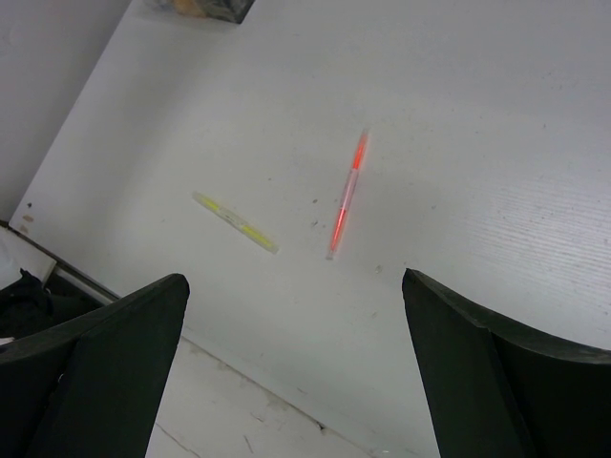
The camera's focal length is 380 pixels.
Give me the fingertip distance to the pen located at x=350, y=183. [millimetres] Return JSON.
Answer:
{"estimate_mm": 285}
